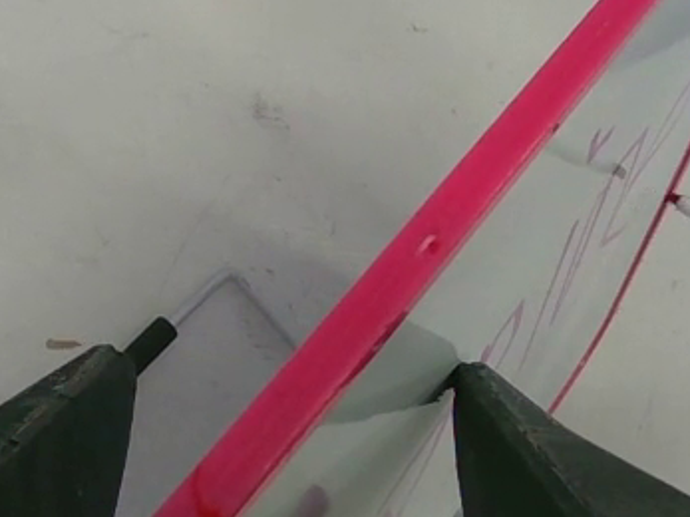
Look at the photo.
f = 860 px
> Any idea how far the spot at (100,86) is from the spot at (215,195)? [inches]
2.4
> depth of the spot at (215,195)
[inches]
13.6
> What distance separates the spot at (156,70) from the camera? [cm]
33.8
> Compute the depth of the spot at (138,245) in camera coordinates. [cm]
32.2
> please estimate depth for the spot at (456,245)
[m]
0.100
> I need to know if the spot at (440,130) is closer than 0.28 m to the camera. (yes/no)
no
